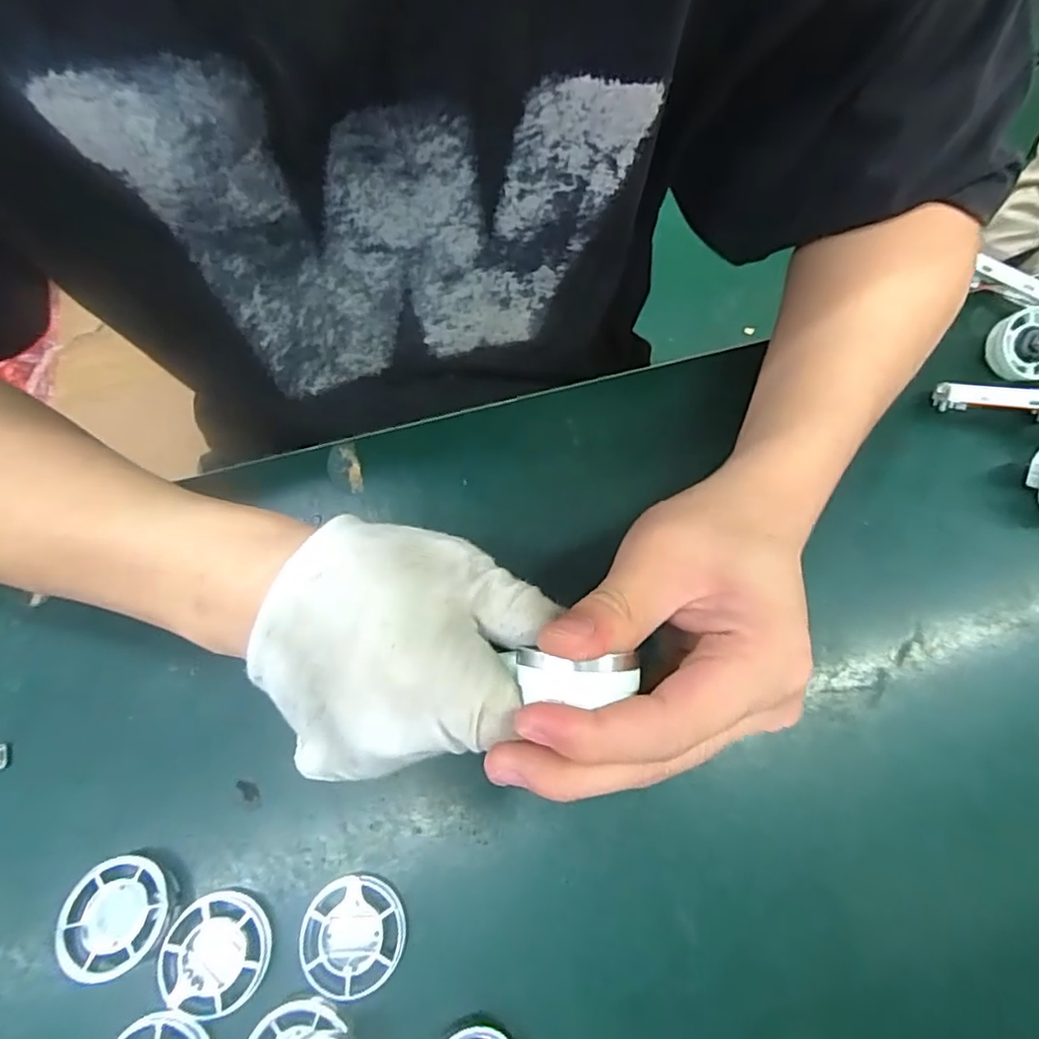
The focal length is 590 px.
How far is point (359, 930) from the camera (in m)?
0.223
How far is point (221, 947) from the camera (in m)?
0.219
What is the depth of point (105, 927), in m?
0.220
